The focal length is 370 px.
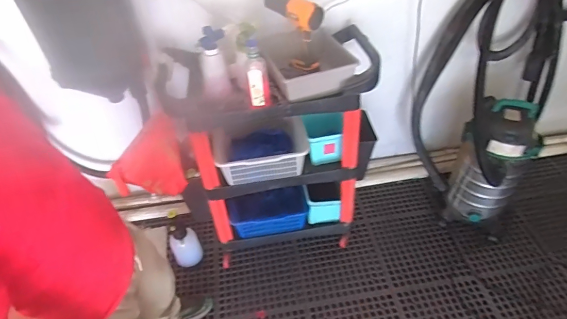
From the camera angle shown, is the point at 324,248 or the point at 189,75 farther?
the point at 324,248

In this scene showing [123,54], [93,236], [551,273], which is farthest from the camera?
[551,273]

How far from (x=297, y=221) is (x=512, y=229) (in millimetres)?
1034

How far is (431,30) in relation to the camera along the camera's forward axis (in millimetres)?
1525

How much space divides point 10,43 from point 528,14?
2.06 metres

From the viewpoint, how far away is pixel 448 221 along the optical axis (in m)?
1.84

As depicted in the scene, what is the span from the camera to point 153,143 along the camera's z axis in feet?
4.90

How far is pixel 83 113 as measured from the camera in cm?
160.7

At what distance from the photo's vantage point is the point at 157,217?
2037mm

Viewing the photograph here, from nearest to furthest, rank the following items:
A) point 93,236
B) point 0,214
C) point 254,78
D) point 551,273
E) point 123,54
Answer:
point 0,214 < point 93,236 < point 254,78 < point 123,54 < point 551,273

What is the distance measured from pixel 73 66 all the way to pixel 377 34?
1.22 meters

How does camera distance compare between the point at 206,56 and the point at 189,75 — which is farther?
the point at 189,75

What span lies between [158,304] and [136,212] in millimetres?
818

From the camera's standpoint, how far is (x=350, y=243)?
183.3 centimetres

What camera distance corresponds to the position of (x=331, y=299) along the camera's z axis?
5.451 feet

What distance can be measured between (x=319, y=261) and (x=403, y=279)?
39.3 cm

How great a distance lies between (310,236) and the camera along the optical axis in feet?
6.13

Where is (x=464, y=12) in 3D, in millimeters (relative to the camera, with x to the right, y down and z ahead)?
(722, -586, 1490)

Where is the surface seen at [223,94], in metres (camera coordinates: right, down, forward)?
(-0.230, -0.247, 1.429)

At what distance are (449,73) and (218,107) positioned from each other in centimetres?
103.6

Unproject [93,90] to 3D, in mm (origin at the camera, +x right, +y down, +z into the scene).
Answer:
(-770, -280, 1512)

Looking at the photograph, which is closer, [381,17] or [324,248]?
[381,17]

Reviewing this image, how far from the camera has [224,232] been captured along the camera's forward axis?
1722 millimetres
